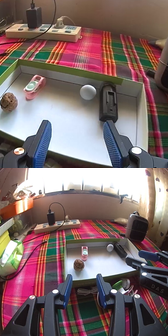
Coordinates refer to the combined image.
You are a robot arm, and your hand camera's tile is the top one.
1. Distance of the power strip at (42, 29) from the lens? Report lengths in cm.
40 centimeters from the camera.
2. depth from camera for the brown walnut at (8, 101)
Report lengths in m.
Estimated at 0.19 meters.
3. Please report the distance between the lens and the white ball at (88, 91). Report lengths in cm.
Looks like 22 centimeters.
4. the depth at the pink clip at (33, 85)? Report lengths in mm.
Somewhere near 221 millimeters.
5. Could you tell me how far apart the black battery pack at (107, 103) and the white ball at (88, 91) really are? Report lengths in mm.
About 37 millimeters, straight-line.
